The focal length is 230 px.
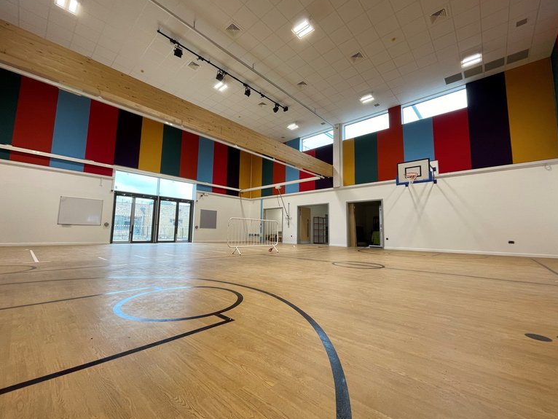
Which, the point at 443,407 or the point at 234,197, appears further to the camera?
the point at 234,197

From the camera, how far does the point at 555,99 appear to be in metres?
5.97

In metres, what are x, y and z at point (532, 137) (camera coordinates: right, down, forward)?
(7.03, -2.01, 6.27)

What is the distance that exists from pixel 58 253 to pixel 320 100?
886 cm

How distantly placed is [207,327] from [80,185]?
379 inches

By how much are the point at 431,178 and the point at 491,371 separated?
7915mm

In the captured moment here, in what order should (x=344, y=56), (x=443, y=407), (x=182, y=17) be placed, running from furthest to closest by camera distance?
(x=344, y=56) → (x=182, y=17) → (x=443, y=407)

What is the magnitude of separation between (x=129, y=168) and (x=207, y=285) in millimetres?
9016

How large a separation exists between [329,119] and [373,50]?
3.75m

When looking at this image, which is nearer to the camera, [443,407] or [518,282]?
[443,407]

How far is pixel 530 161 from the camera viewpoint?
6.24 m

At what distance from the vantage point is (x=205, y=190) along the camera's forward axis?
11.8m

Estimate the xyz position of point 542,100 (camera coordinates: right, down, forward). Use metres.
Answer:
(7.20, -2.97, 6.17)

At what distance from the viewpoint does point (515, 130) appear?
21.4 ft

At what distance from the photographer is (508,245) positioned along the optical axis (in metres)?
6.37

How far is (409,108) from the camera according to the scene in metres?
8.50

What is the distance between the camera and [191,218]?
11260mm

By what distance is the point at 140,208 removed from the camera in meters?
9.80

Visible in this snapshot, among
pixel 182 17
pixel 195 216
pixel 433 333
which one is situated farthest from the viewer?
pixel 195 216

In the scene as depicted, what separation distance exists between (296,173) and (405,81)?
5.94m

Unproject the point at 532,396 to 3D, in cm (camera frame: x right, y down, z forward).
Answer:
(90, 66, 81)

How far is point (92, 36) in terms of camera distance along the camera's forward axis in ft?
18.9

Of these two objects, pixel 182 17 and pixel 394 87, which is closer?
pixel 182 17
